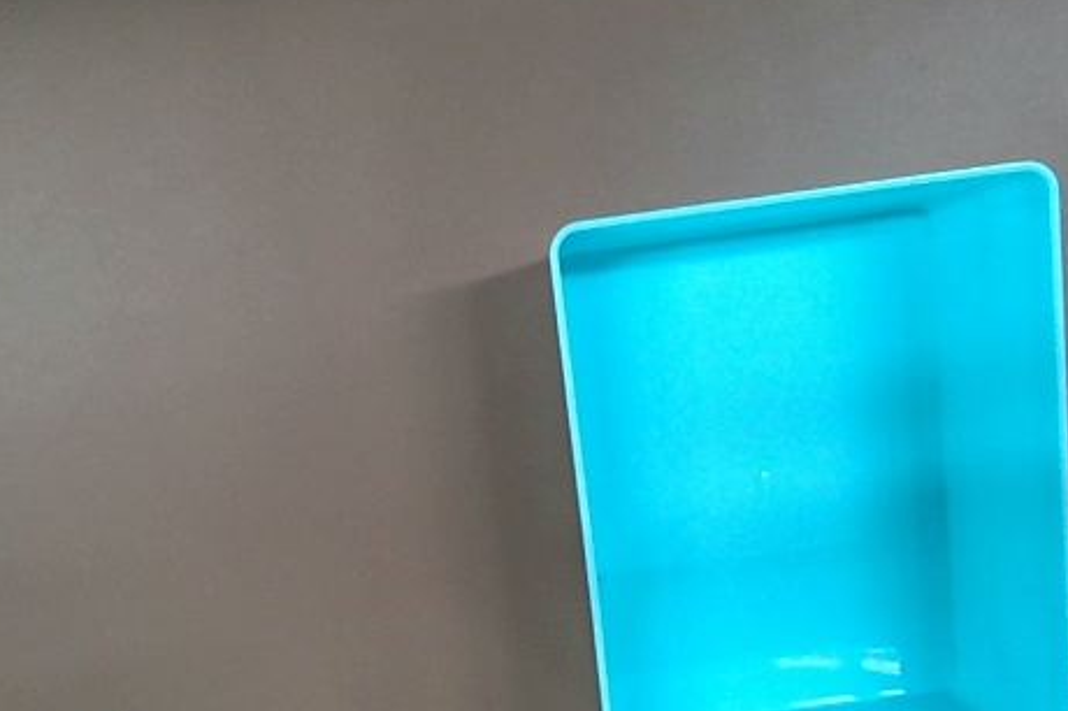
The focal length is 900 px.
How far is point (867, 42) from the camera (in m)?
0.514
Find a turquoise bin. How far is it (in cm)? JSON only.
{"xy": [813, 379], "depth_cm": 53.8}
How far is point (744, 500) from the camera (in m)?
0.548
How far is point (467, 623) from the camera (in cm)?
56.4
